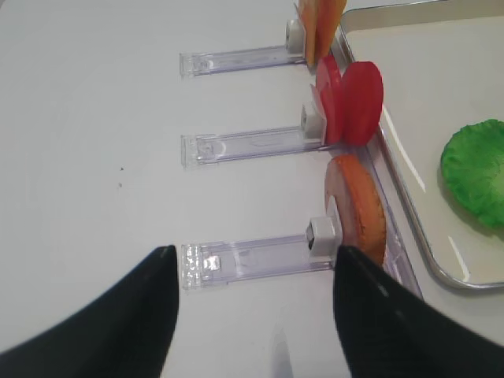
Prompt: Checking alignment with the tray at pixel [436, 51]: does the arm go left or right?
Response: right

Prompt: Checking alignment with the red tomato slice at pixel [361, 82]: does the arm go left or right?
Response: right

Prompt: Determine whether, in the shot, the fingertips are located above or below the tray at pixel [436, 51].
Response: below

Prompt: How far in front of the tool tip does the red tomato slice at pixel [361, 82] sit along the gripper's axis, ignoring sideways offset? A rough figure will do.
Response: 0.24 meters

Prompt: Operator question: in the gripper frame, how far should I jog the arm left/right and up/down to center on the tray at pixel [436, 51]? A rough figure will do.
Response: right by 0.22 meters / up by 0.03 meters

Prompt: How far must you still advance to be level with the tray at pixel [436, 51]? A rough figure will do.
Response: 0.38 meters

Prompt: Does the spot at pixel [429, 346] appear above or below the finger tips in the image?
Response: below

